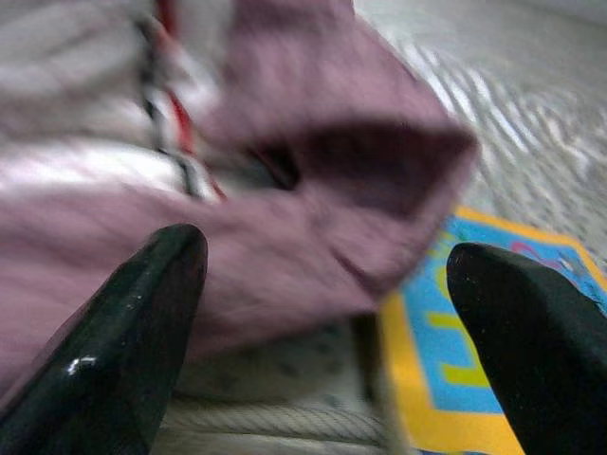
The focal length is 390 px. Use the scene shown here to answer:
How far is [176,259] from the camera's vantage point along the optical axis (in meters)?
0.078

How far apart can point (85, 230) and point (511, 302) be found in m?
0.106

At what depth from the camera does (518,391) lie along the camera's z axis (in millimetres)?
72

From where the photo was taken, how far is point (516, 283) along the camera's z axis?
73 millimetres

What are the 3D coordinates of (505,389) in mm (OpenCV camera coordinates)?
(40, 32, 76)

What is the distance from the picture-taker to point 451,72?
1.736 ft

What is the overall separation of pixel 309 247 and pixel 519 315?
0.061 meters

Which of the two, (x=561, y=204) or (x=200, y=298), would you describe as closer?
(x=200, y=298)

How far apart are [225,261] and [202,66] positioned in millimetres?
120

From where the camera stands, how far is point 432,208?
121 mm

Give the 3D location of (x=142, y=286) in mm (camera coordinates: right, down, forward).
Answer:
(-29, 11, 67)

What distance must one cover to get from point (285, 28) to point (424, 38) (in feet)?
1.825

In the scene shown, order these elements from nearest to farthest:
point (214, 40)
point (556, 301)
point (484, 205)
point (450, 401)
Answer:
point (556, 301)
point (450, 401)
point (214, 40)
point (484, 205)

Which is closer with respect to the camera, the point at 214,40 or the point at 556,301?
the point at 556,301

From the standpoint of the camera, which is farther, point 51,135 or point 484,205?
point 484,205

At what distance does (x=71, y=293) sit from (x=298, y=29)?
0.128 meters

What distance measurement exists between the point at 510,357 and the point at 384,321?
93 millimetres

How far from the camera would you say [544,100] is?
0.534 meters

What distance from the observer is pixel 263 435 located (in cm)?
13.5

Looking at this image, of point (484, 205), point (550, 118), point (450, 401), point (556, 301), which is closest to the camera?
point (556, 301)

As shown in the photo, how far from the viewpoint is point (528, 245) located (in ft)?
0.837

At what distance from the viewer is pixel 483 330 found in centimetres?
8.6

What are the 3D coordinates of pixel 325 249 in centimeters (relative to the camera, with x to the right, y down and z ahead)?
(0.6, 0.7, 11.8)
